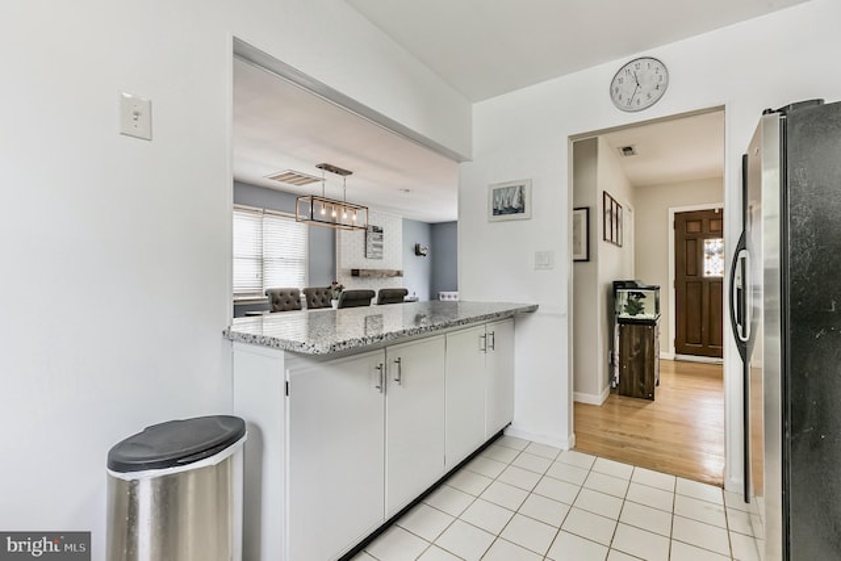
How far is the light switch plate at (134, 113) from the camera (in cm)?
122.8
